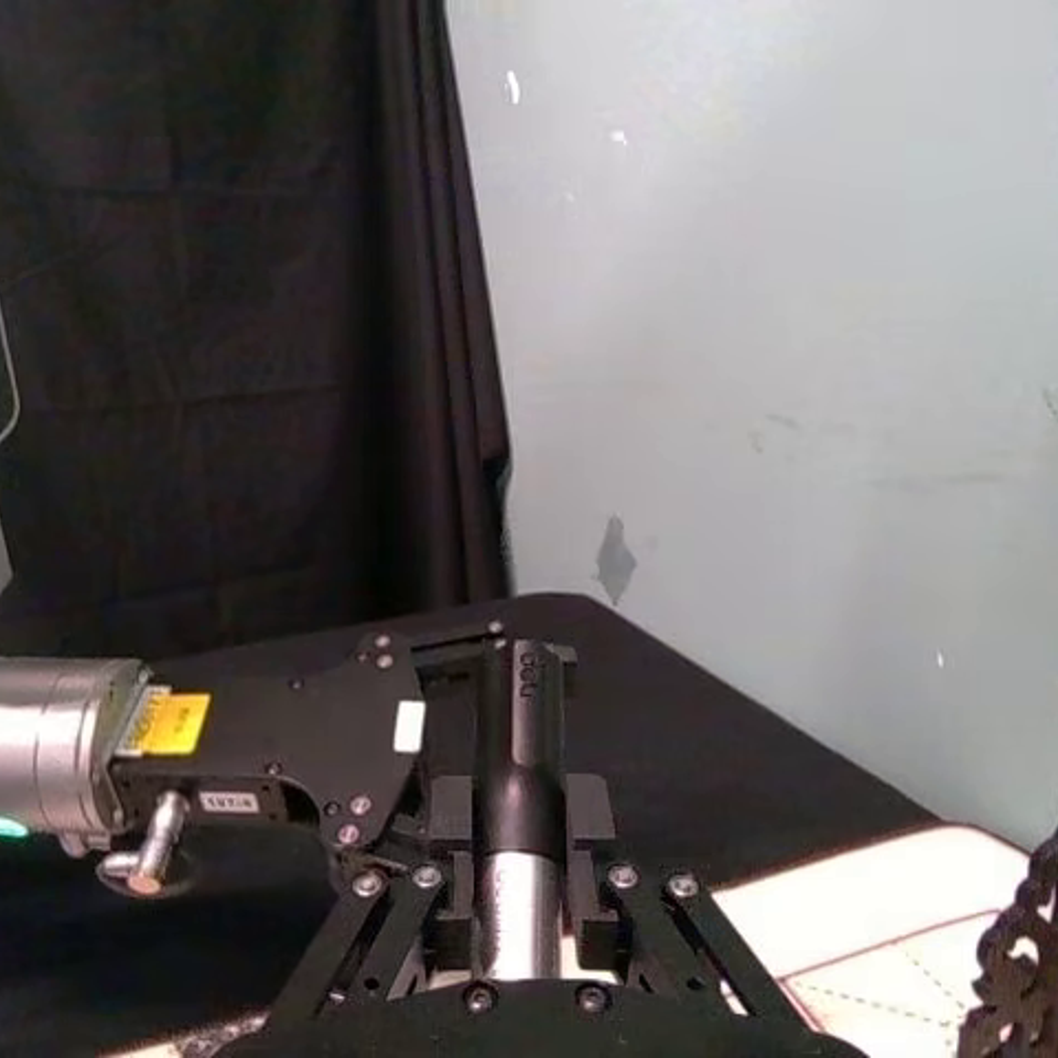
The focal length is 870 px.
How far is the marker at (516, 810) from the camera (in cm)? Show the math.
Physical span ≈ 1.7 cm
Edge pixels: (474, 810), (565, 810)
Apparent span = 565 − 474 = 91 px
Distance from the camera = focal length × physical span ÷ apparent span = 870 × 1.7 ÷ 91 = 16.3 cm
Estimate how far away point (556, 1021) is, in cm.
10.4
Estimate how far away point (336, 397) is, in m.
0.831
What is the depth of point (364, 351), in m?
0.832
